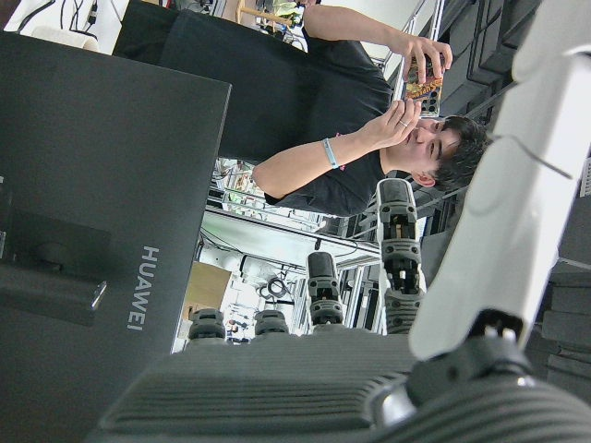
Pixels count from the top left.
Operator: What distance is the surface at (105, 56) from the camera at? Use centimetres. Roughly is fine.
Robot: approx. 51 centimetres
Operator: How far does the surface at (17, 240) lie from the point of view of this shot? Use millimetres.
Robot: approx. 517 millimetres
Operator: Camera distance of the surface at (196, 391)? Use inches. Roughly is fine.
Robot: approx. 3 inches
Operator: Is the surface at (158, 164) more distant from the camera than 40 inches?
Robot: no
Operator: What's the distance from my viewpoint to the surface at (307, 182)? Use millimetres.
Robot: approx. 1090 millimetres
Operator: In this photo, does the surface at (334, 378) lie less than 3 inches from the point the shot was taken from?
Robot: no
